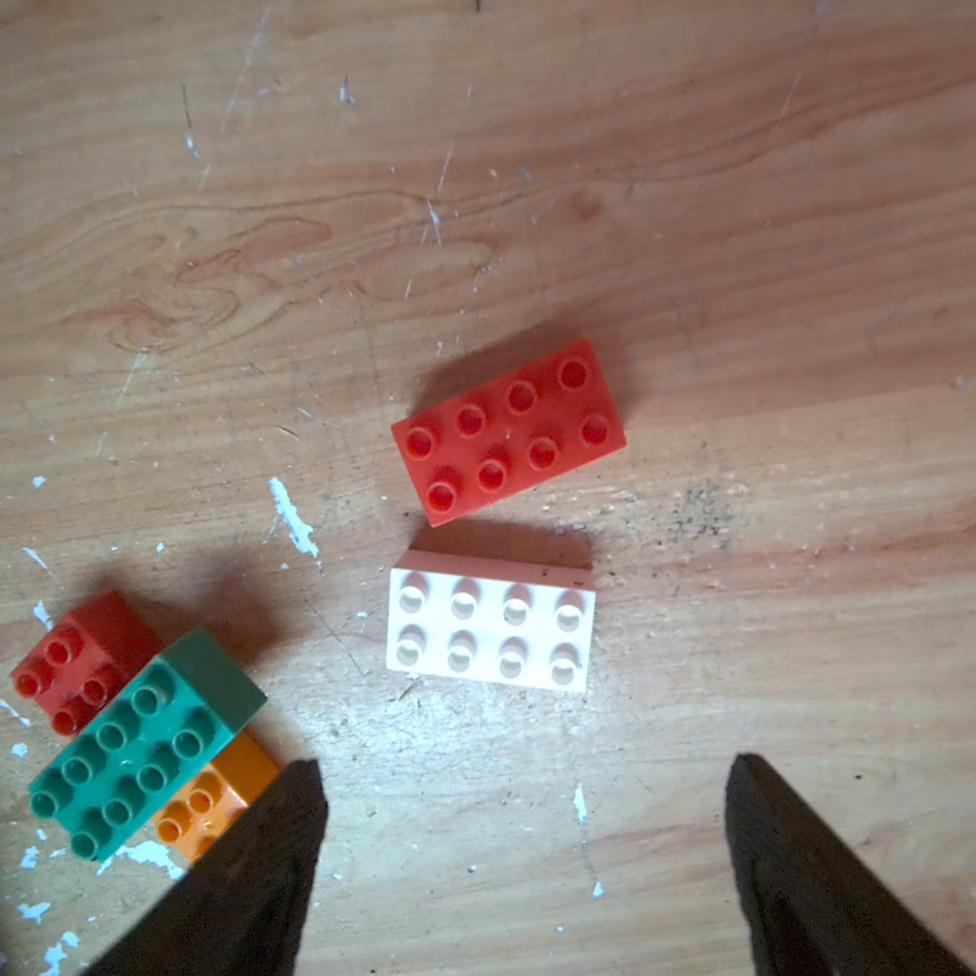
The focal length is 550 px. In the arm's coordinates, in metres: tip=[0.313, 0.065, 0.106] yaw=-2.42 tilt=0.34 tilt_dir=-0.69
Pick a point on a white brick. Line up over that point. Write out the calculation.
White brick: at (490, 629)
Going straight down, the gripper lands at: (546, 620)
Offset right in the picture ≈ -0.018 m
Offset up in the picture ≈ -0.003 m
Picture right, in the arm's axes = (cos(yaw), sin(yaw)) = (cos(-2.42), sin(-2.42)) = (-0.751, -0.661)
Picture up, in the arm's axes = (-sin(yaw), cos(yaw)) = (0.661, -0.751)
Move = offset right × picture right + offset up × picture up = -0.018 × (-0.751, -0.661) + (-0.003) × (0.661, -0.751) = (0.012, 0.014) m
New position = tip + move = (0.313, 0.065) + (0.012, 0.014) = (0.325, 0.079) m
Length of the move = √(0.012² + 0.014²) = 0.018 m
Lined up to begin with (within 0.02 m)? 0.018 < 0.02, so yes
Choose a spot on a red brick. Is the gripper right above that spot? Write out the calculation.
Red brick: at (509, 432)
Going straight down, the gripper lands at: (546, 620)
Offset right in the picture ≈ -0.011 m
Offset up in the picture ≈ 0.054 m
Picture right, in the arm's axes = (cos(yaw), sin(yaw)) = (cos(-2.42), sin(-2.42)) = (-0.751, -0.661)
Picture up, in the arm's axes = (-sin(yaw), cos(yaw)) = (0.661, -0.751)
Move = offset right × picture right + offset up × picture up = -0.011 × (-0.751, -0.661) + 0.054 × (0.661, -0.751) = (0.044, -0.033) m
New position = tip + move = (0.313, 0.065) + (0.044, -0.033) = (0.357, 0.032) m
Length of the move = √(0.044² + (-0.033)²) = 0.055 m
Lined up (within 0.02 m)? 0.055 ≥ 0.02, so no
